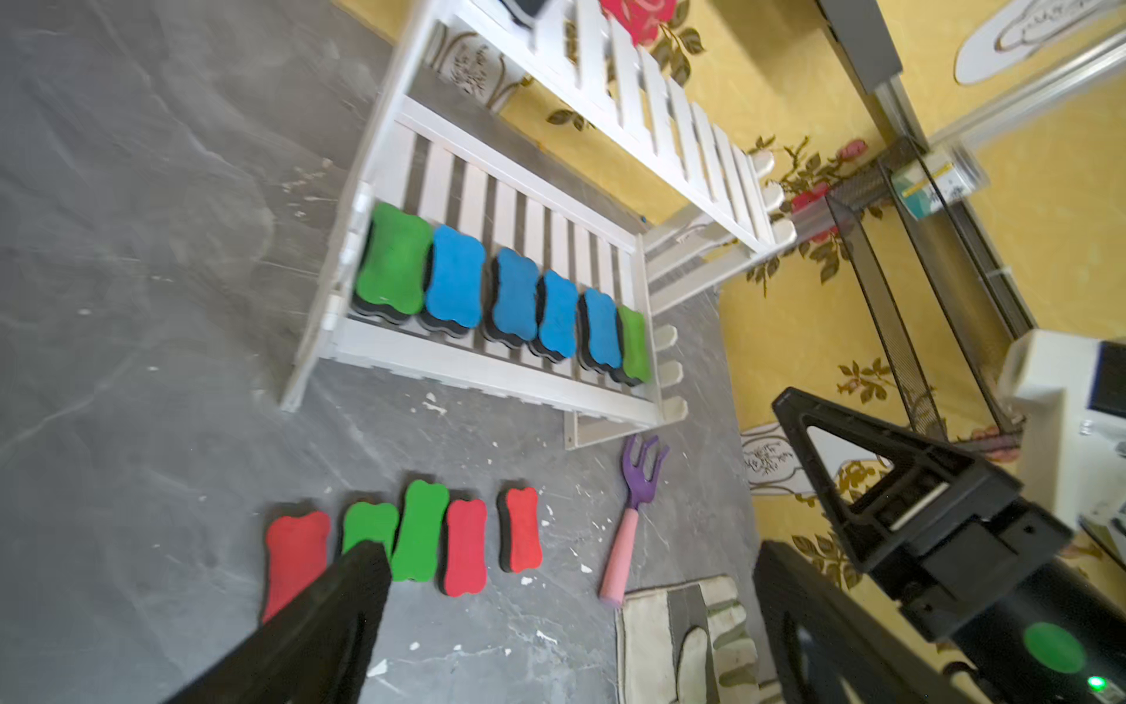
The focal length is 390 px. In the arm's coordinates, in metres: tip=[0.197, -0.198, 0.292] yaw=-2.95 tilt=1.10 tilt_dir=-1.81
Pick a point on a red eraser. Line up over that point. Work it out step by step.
Red eraser: pixel (467, 514)
Spot straight below the gripper: (322, 558)
Error right in the image ≈ 0.104 m
Error up in the image ≈ 0.033 m
Image right, in the arm's axes = (cos(yaw), sin(yaw)) = (cos(-2.95), sin(-2.95)) = (-0.982, -0.190)
Image up, in the arm's axes = (-sin(yaw), cos(yaw)) = (0.190, -0.982)
Move = error right * image right + error up * image up = 0.104 * (-0.982, -0.190) + 0.033 * (0.190, -0.982) = (-0.096, -0.052) m
Goal = tip + move = (0.197, -0.198) + (-0.096, -0.052) = (0.101, -0.250) m
Length of the move = sqrt((-0.096)^2 + (-0.052)^2) = 0.109 m
Lined up already (within 0.02 m)? 0.109 >= 0.02, so no
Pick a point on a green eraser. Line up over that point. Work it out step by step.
Green eraser: pixel (428, 497)
Spot straight below the gripper: (322, 558)
Error right in the image ≈ 0.068 m
Error up in the image ≈ 0.045 m
Image right, in the arm's axes = (cos(yaw), sin(yaw)) = (cos(-2.95), sin(-2.95)) = (-0.982, -0.190)
Image up, in the arm's axes = (-sin(yaw), cos(yaw)) = (0.190, -0.982)
Move = error right * image right + error up * image up = 0.068 * (-0.982, -0.190) + 0.045 * (0.190, -0.982) = (-0.058, -0.057) m
Goal = tip + move = (0.197, -0.198) + (-0.058, -0.057) = (0.139, -0.255) m
Length of the move = sqrt((-0.058)^2 + (-0.057)^2) = 0.081 m
Lined up already (within 0.02 m)? 0.081 >= 0.02, so no
